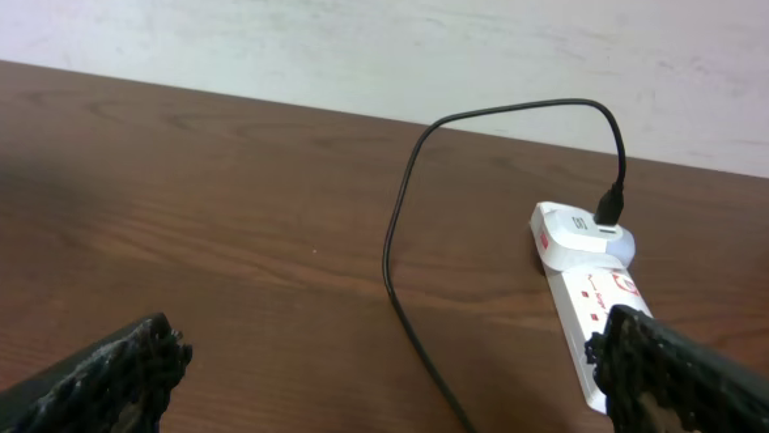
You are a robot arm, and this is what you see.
The left-right offset of the white adaptor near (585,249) with respect to the end effector is 16.2 cm right.
